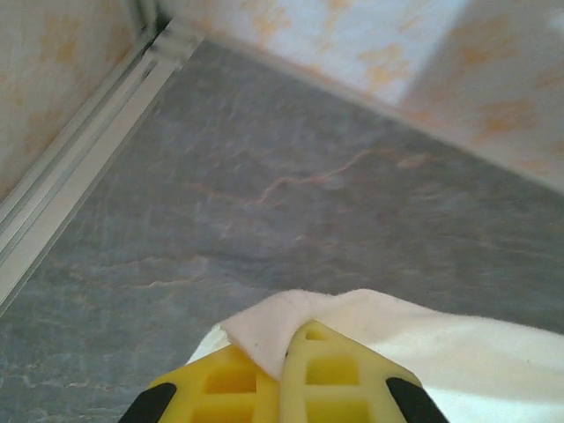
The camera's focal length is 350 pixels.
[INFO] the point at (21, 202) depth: 32cm
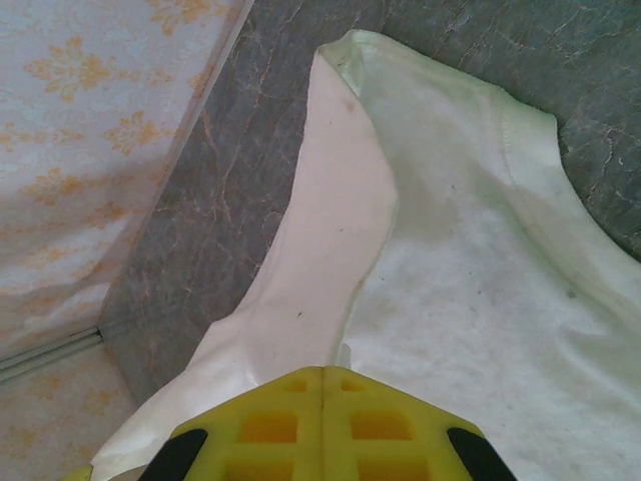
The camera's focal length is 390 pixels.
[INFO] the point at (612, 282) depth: 18cm
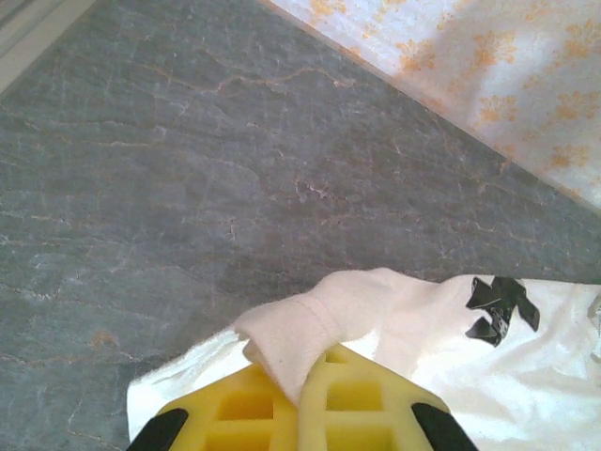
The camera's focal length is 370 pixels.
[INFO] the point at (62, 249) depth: 29cm
